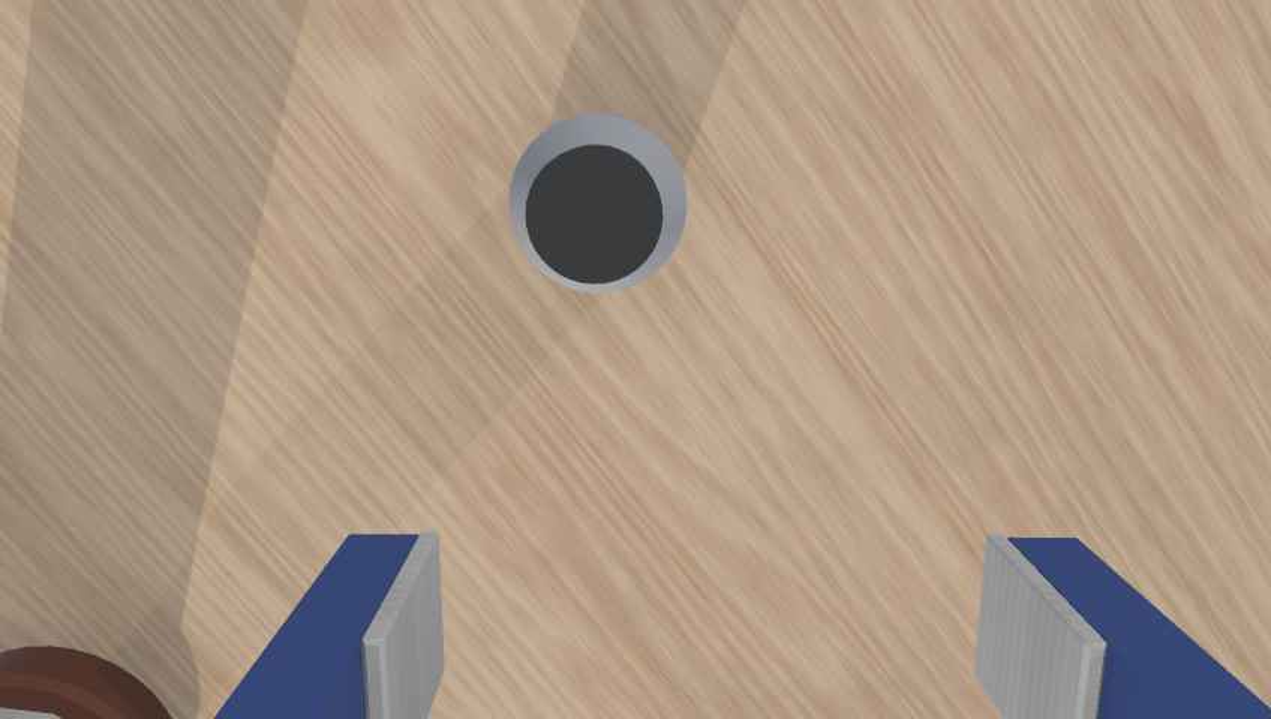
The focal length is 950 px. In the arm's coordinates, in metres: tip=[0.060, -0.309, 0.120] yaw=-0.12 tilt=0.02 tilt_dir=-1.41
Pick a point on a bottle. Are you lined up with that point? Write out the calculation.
Bottle: pixel (597, 202)
Where the gripper would land: (659, 308)
Gap right in the picture ~ -0.017 m
Gap up in the picture ~ 0.040 m
Picture right, in the arm's axes = (cos(yaw), sin(yaw)) = (cos(-0.12), sin(-0.12)) = (0.993, -0.120)
Picture up, in the arm's axes = (-sin(yaw), cos(yaw)) = (0.120, 0.993)
Move = gap right * picture right + gap up * picture up = -0.017 * (0.993, -0.120) + 0.040 * (0.120, 0.993) = (-0.012, 0.042) m
New position = tip + move = (0.060, -0.309) + (-0.012, 0.042) = (0.048, -0.267) m
Length of the move = sqrt((-0.012)**2 + 0.042**2) = 0.044 m
Lined up (within 0.02 m)? 0.044 >= 0.02, so no
